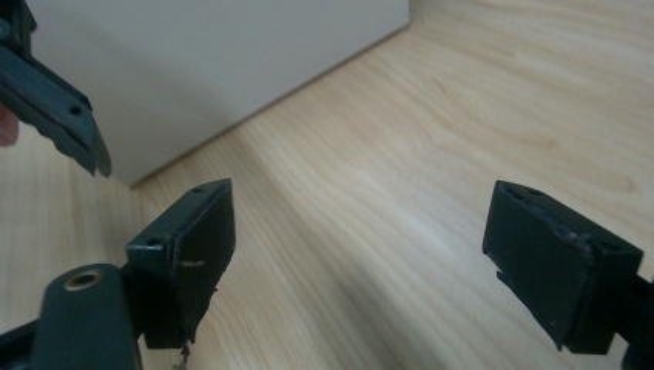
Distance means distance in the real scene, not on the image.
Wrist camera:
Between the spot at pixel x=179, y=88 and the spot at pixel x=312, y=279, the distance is 158 millimeters.
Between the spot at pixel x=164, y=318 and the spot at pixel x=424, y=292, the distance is 126 millimeters.
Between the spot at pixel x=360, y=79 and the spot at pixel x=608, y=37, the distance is 182 millimeters.
